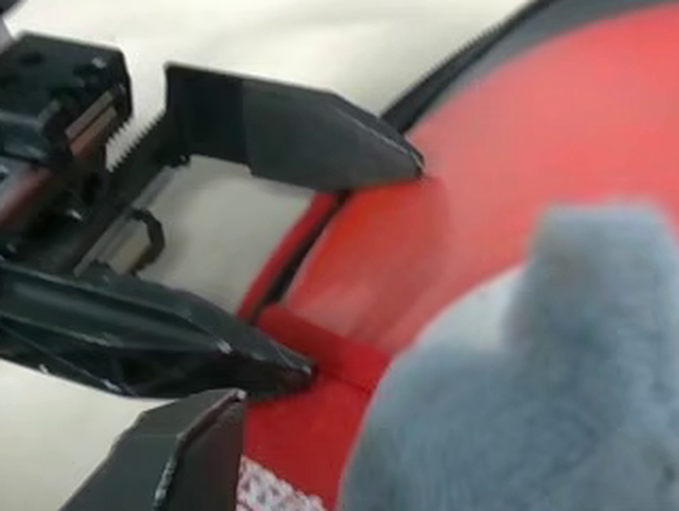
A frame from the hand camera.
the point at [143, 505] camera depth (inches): 2.8
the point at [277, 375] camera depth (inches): 6.6
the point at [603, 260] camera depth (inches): 3.3
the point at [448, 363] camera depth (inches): 3.8
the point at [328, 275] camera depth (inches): 8.1
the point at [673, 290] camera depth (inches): 3.3
